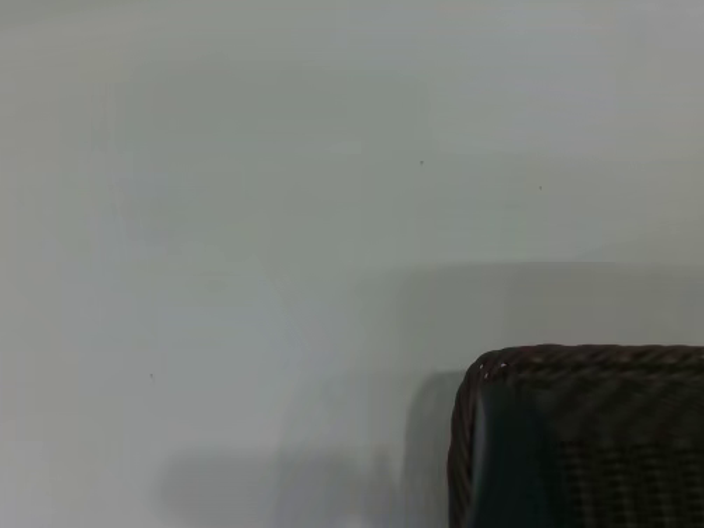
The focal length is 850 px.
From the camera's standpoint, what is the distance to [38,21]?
1.614 ft

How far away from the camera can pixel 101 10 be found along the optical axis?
499 mm

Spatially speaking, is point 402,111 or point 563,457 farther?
point 402,111

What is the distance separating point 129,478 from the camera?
409mm

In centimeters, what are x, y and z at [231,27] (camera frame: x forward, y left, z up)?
(50.3, 7.1, 13.9)

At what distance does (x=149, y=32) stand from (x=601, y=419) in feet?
1.068

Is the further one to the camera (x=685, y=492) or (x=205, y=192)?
(x=205, y=192)

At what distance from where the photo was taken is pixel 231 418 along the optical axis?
42.4cm

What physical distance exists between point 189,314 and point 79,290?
0.057m

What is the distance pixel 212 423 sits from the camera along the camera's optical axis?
1.385 feet

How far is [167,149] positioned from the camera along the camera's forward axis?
471mm

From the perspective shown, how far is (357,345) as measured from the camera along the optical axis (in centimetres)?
44.4

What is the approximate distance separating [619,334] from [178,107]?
270 mm

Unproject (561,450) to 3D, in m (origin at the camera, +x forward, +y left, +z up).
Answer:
(0.393, -0.096, -0.085)

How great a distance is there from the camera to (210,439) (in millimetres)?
419

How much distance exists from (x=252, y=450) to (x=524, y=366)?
0.478 feet

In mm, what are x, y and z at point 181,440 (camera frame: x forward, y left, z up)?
(418, 82, -85)

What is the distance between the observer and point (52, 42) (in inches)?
19.21

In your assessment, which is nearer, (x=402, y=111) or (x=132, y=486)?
(x=132, y=486)

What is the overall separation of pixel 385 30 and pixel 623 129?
0.151 m

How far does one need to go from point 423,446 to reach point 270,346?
0.092 m
